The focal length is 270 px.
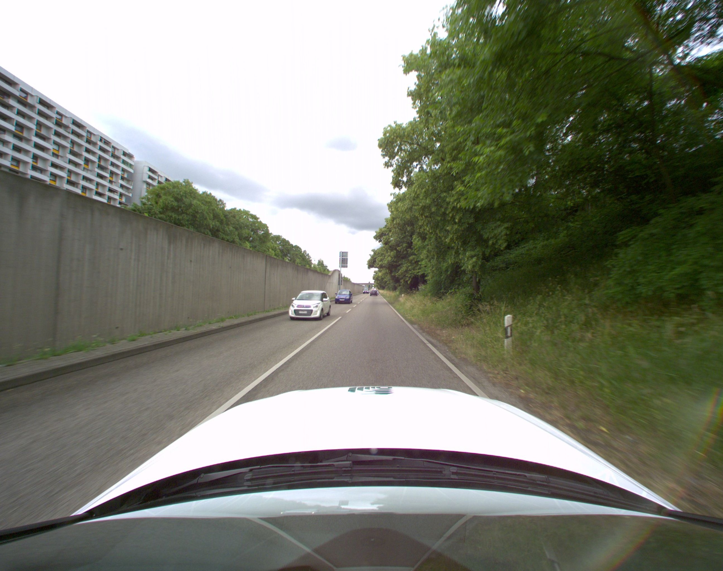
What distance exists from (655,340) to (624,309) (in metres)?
2.89

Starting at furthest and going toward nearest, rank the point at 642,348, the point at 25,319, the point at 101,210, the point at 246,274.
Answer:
the point at 246,274, the point at 101,210, the point at 25,319, the point at 642,348

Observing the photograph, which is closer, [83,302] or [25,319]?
[25,319]

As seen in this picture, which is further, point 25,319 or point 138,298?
point 138,298

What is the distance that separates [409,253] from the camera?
2799 centimetres

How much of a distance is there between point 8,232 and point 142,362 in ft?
10.1

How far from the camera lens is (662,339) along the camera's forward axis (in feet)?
10.5

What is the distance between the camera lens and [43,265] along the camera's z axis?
5.20m

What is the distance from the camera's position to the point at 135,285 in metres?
7.22

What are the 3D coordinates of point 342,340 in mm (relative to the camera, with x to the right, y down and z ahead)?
(-702, 1640, 7913)

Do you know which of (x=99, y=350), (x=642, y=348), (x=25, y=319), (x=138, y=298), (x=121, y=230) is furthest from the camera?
(x=138, y=298)

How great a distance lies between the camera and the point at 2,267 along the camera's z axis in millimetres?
4631

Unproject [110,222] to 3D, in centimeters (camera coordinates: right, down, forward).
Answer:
(-615, -144, 649)

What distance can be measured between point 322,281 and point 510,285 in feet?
78.4

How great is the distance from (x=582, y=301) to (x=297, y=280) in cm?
1914

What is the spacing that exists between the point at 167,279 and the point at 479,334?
9.23 m

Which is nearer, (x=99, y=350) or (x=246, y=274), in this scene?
(x=99, y=350)

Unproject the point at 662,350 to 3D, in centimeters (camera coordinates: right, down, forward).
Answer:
(331, 73, 303)

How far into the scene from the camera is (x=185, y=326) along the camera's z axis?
28.5 feet

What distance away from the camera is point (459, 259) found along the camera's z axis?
9460 millimetres

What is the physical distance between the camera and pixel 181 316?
9.02m

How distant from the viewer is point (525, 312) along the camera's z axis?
7.40 meters

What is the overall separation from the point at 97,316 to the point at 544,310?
10974 millimetres
